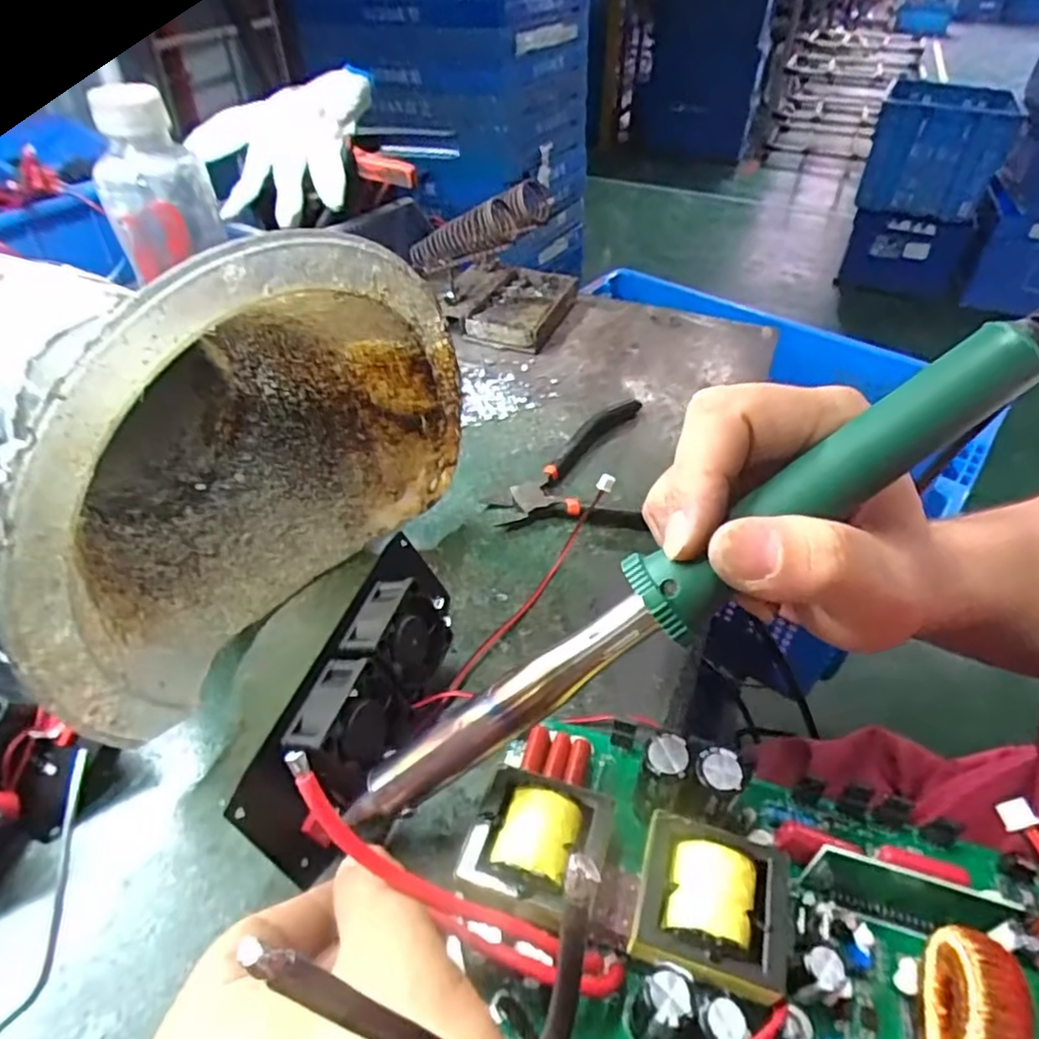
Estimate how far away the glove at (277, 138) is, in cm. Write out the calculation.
Edges: (185, 147), (370, 79)
True size ≈ 16.3 cm
Apparent size = √((370 - 185)² + (147 - 79)²) = 197 px
Focal length ≈ 660 px
Depth = focal length × true size / apparent size = 660 × 16.3 / 197 = 54.6 cm
